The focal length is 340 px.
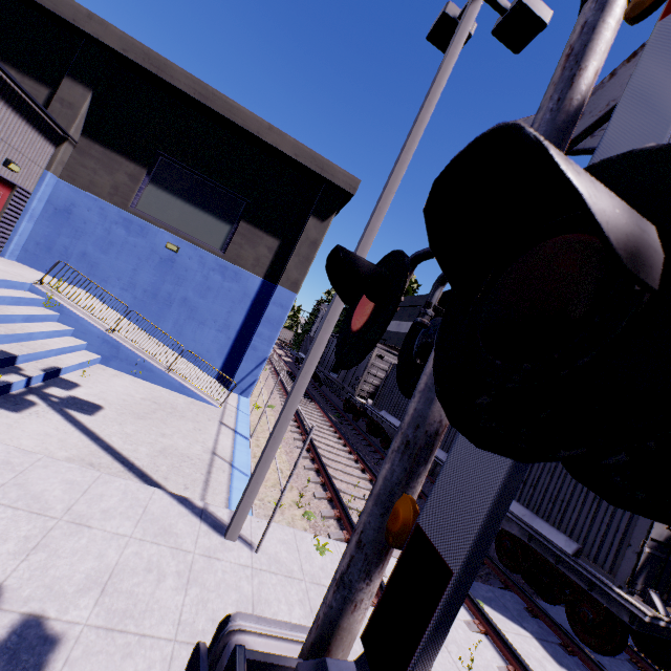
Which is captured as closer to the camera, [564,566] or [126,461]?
[126,461]

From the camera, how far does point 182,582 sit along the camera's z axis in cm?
395

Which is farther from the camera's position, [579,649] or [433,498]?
[579,649]

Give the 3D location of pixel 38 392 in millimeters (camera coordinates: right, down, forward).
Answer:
(-6191, 1190, 6988)

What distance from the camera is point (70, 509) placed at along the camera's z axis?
4266 mm

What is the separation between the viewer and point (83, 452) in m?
5.70

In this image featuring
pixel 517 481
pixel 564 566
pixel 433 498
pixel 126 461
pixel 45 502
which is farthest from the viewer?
pixel 564 566

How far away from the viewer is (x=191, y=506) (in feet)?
17.7

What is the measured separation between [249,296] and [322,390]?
13.8 m

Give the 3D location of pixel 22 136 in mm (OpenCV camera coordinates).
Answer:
(-9999, -6348, 10719)

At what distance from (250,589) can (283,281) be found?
11855 mm

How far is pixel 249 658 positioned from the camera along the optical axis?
1252 millimetres

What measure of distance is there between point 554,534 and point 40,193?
1884cm

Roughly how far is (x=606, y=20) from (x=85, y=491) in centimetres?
669

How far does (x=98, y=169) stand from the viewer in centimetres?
1306

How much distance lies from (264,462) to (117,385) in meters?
6.60

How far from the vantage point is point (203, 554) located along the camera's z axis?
178 inches

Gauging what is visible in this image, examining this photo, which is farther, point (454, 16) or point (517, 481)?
point (454, 16)

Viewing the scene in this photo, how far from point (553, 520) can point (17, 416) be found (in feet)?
35.8

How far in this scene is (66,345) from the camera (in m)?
9.15

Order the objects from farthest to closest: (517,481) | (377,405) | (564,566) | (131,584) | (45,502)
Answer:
(377,405) > (564,566) > (45,502) > (131,584) > (517,481)

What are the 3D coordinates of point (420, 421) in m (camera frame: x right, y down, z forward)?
(0.35, 0.35, 1.36)

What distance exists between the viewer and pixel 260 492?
716 cm
